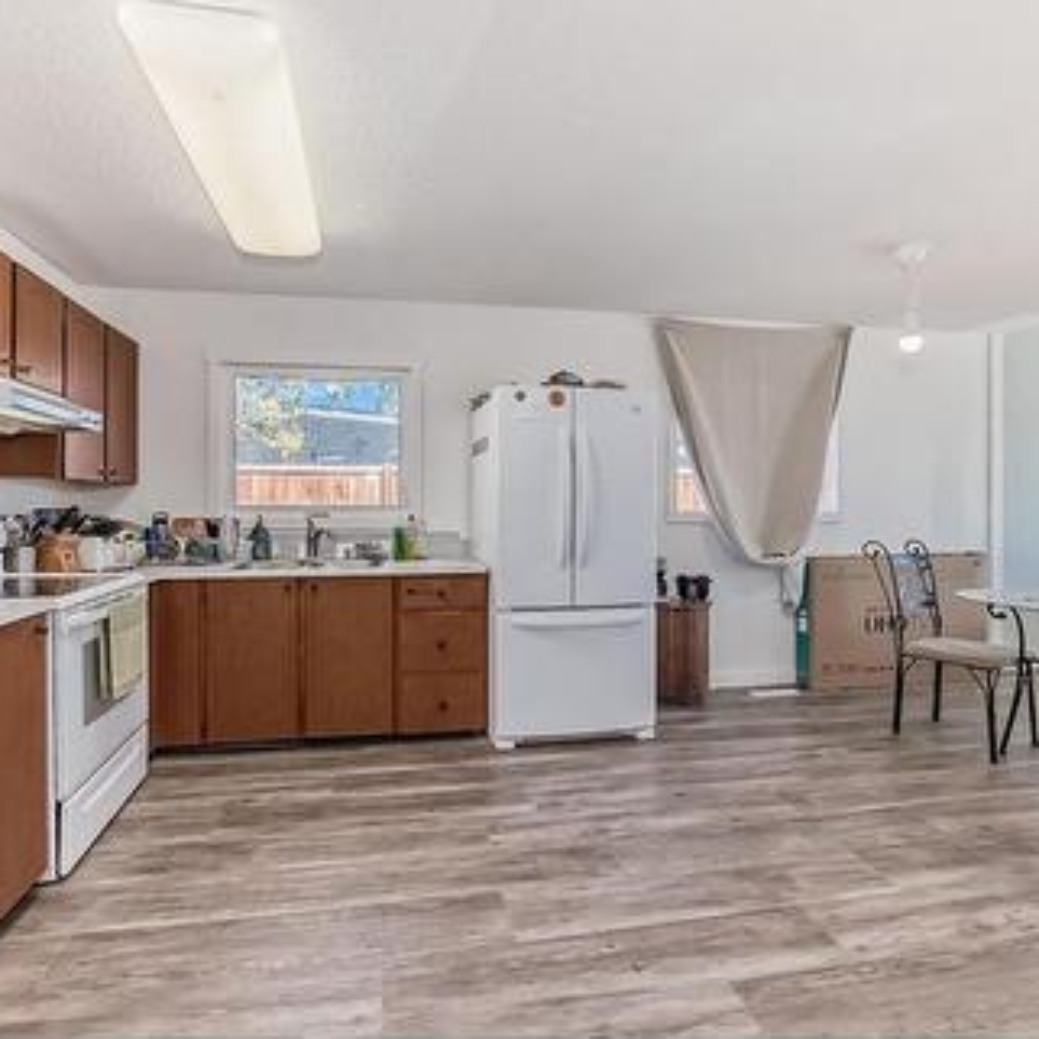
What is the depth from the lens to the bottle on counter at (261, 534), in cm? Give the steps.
Edges: (258, 513), (266, 561)
Real size parallel to the image plane ~ 25.7 cm
Apparent size = sqrt((266 - 258)**2 + (561 - 513)**2) = 49 px
Focal length ~ 710 px
Depth = focal length * real size / apparent size = 710 * 25.7 / 49 = 372.4 cm
